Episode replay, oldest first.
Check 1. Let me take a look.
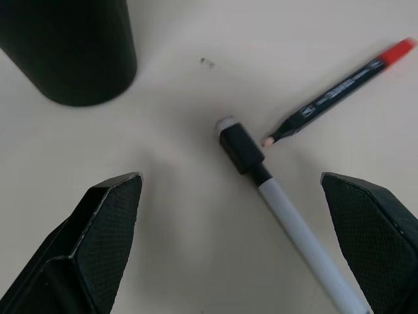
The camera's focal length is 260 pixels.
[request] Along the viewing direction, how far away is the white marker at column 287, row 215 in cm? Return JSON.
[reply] {"value_cm": 11.2}
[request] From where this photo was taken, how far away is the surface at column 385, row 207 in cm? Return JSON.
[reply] {"value_cm": 6.7}
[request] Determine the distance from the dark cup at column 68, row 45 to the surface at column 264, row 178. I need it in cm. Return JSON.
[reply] {"value_cm": 9.8}
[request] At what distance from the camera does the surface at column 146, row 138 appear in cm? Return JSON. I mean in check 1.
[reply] {"value_cm": 12.5}
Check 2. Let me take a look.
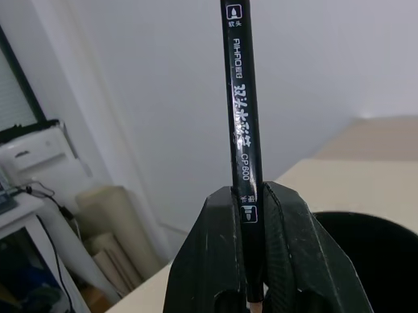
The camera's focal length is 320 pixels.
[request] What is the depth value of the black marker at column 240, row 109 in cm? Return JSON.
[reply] {"value_cm": 9.9}
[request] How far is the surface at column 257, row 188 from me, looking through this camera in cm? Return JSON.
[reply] {"value_cm": 9.2}
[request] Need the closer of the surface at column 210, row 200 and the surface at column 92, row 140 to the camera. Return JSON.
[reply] {"value": "surface at column 210, row 200"}
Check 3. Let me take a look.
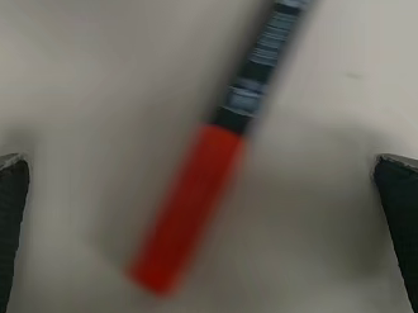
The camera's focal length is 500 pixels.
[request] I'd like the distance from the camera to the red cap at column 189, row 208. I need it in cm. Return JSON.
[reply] {"value_cm": 10.3}
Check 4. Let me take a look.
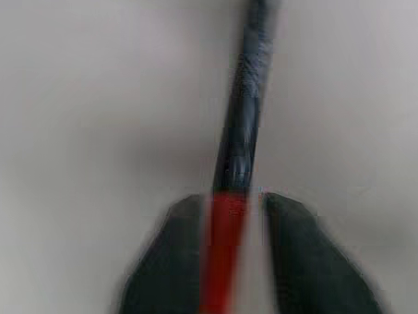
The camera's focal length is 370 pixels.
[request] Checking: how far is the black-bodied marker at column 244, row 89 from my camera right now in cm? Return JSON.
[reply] {"value_cm": 10.9}
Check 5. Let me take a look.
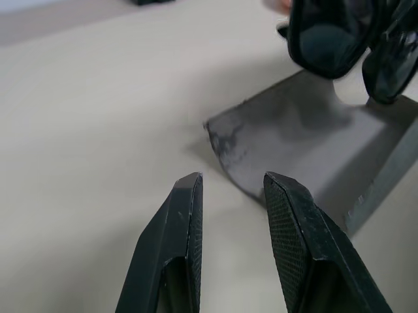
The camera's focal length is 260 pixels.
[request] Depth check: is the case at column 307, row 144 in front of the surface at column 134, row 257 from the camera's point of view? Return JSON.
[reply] {"value": false}
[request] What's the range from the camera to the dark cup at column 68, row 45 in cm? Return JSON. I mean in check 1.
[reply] {"value_cm": 9.9}
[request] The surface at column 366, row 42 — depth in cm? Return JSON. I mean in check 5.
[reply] {"value_cm": 13.4}
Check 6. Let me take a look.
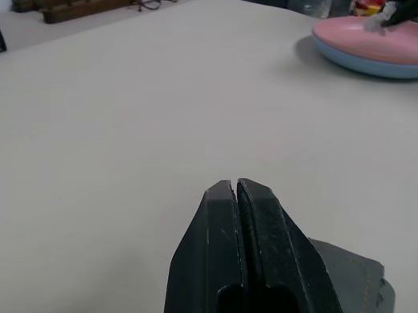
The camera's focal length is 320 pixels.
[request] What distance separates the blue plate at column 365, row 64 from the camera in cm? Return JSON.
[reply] {"value_cm": 37.8}
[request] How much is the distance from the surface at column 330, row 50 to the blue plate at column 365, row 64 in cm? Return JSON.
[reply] {"value_cm": 4.6}
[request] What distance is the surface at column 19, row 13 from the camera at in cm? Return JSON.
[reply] {"value_cm": 55.9}
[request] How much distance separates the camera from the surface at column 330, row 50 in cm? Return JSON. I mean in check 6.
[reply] {"value_cm": 39.8}
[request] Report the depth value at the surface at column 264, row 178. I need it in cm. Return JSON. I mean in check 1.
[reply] {"value_cm": 11.8}
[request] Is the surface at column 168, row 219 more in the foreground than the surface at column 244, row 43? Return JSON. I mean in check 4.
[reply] {"value": true}
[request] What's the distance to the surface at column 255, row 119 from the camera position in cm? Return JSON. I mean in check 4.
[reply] {"value_cm": 10.8}
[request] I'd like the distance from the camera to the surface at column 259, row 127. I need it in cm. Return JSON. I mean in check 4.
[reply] {"value_cm": 12.3}
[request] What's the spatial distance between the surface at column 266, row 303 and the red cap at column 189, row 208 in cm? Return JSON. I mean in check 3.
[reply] {"value_cm": 2.3}
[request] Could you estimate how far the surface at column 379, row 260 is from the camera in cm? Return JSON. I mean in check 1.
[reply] {"value_cm": 6.6}
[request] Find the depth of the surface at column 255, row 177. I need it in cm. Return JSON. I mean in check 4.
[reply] {"value_cm": 12.0}
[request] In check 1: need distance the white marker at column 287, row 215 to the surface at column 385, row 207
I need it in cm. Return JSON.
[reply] {"value_cm": 4.9}
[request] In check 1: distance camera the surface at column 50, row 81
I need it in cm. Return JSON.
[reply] {"value_cm": 11.2}
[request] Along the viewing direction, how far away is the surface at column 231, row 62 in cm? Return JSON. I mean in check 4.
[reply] {"value_cm": 12.8}
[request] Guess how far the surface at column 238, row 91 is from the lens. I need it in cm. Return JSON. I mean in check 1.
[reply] {"value_cm": 14.1}
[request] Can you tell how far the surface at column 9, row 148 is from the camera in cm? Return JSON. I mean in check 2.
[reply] {"value_cm": 123.1}
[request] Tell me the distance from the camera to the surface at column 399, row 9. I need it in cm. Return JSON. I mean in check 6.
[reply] {"value_cm": 36.8}
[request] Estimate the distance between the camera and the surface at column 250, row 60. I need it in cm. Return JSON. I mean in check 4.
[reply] {"value_cm": 11.1}
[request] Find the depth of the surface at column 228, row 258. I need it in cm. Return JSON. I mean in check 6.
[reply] {"value_cm": 6.3}
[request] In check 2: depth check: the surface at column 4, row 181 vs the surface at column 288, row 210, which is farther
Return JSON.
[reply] {"value": "surface at column 4, row 181"}
